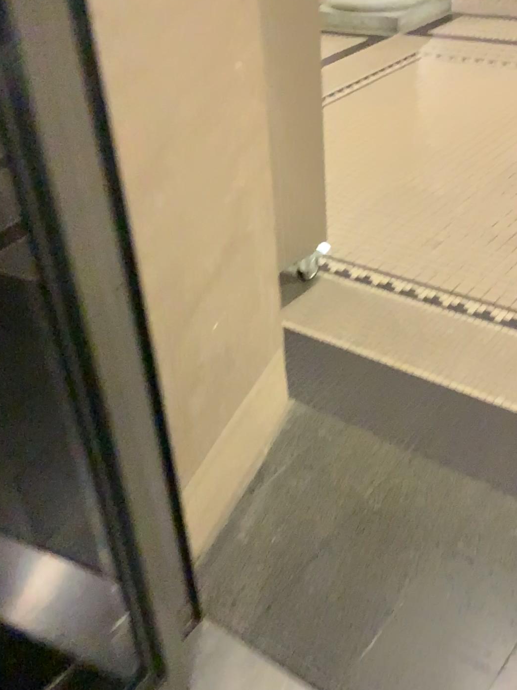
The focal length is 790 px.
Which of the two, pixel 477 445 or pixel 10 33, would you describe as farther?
pixel 477 445

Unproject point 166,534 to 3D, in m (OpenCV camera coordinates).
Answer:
(-0.14, 0.29, 1.24)

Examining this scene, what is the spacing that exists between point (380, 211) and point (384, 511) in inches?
58.0

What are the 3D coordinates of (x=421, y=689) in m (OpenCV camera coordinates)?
(0.27, 0.57, 1.31)

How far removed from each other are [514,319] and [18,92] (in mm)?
1740

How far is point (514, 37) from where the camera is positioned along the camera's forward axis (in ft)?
16.0

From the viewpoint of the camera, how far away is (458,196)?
114 inches

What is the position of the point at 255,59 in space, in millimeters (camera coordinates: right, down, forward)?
(-6, -535, 1466)

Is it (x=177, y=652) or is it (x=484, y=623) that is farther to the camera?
(x=484, y=623)

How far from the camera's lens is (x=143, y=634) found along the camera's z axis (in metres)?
1.20

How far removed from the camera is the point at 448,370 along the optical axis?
203 cm

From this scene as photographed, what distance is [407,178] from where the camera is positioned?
10.1 ft

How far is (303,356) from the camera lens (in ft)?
6.90

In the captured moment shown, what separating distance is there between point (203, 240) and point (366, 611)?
733 mm

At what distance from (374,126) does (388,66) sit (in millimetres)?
957

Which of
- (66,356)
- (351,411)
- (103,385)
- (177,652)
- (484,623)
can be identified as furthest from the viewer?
(351,411)

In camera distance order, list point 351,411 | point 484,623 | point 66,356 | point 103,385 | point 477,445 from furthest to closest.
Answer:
point 351,411 → point 477,445 → point 484,623 → point 103,385 → point 66,356

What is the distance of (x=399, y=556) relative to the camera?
1542 millimetres

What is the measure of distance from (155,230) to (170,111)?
0.18 metres

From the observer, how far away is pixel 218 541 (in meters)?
1.62

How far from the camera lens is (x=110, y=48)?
3.27ft

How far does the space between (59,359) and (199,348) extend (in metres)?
0.55

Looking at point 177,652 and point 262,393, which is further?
point 262,393
